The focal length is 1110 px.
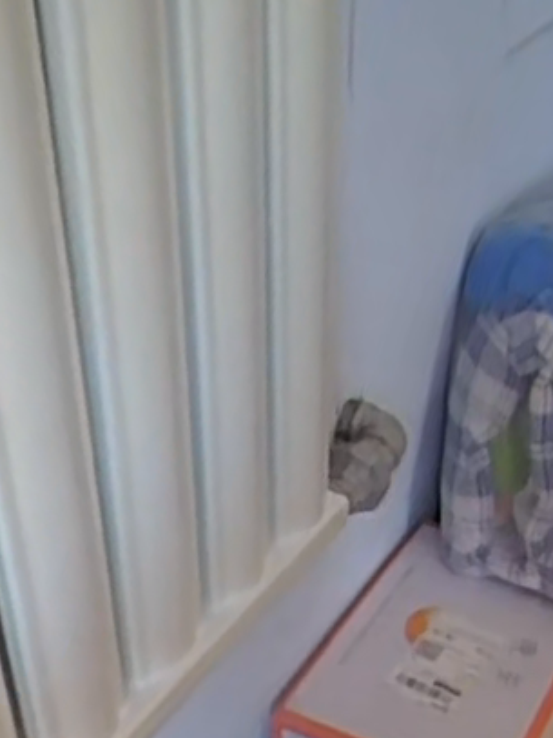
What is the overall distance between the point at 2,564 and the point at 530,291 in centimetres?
64.2

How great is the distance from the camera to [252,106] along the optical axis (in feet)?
2.326

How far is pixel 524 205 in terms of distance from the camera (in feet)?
3.776

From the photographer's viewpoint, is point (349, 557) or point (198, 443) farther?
point (349, 557)

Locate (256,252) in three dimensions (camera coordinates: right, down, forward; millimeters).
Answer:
(-12, -74, 741)

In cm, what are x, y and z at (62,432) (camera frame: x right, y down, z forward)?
(-10.6, 3.3, 56.5)

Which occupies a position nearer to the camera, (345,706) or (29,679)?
(29,679)

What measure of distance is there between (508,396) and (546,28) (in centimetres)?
39.5

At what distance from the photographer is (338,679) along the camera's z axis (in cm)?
99.9

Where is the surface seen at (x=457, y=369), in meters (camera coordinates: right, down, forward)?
(0.182, 0.000, 1.106)

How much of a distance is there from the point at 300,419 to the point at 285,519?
0.253ft

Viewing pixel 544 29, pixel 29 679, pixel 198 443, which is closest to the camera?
pixel 29 679

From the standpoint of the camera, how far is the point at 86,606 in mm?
615

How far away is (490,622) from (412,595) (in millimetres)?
84

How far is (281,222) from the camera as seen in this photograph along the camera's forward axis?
791 millimetres

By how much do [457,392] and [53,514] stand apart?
60.8cm

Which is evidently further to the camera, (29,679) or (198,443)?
(198,443)

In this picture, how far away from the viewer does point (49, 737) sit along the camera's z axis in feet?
2.006

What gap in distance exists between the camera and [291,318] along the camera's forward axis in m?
0.818

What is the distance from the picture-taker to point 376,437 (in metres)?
0.920

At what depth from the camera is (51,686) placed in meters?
0.604

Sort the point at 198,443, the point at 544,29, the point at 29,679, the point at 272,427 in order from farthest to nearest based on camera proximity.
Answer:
the point at 544,29
the point at 272,427
the point at 198,443
the point at 29,679

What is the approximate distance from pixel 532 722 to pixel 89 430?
0.570 metres
